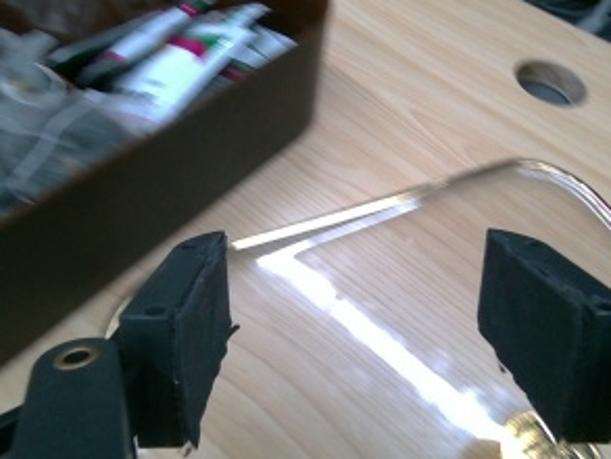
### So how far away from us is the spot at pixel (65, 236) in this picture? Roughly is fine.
approx. 0.15 m

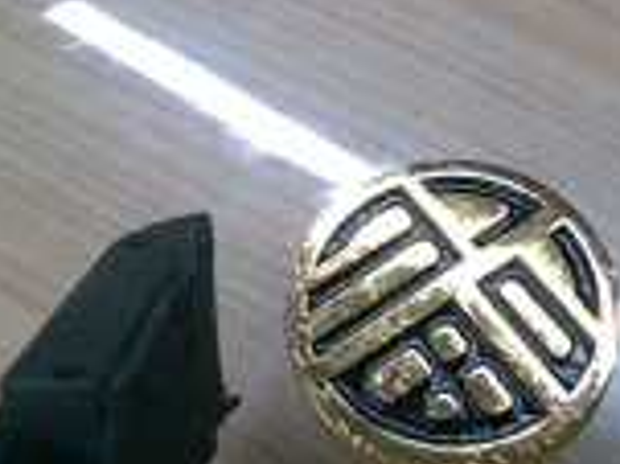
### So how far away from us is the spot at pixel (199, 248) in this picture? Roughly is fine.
approx. 0.09 m

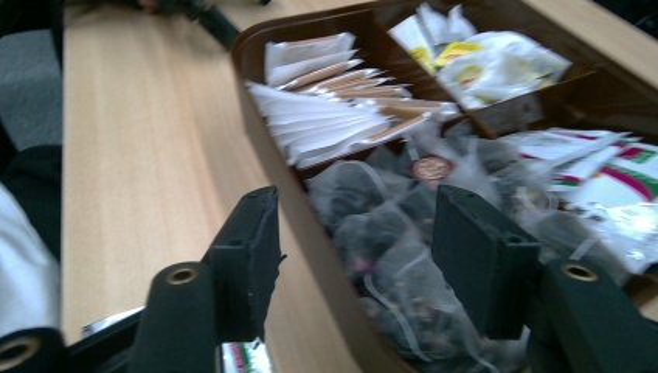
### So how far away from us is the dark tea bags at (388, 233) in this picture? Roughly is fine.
approx. 0.16 m

